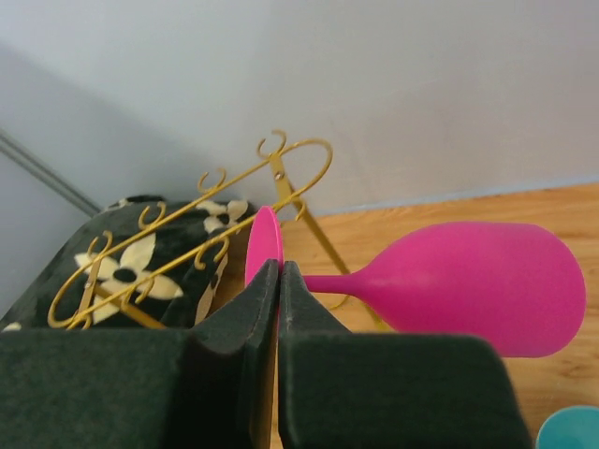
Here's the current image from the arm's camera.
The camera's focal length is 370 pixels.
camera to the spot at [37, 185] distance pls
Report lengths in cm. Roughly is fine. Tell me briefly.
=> 84 centimeters.
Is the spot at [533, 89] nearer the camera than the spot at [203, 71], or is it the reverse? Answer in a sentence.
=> Pretty sure it's the spot at [533, 89].
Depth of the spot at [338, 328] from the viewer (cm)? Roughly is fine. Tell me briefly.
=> Depth: 8 centimeters.
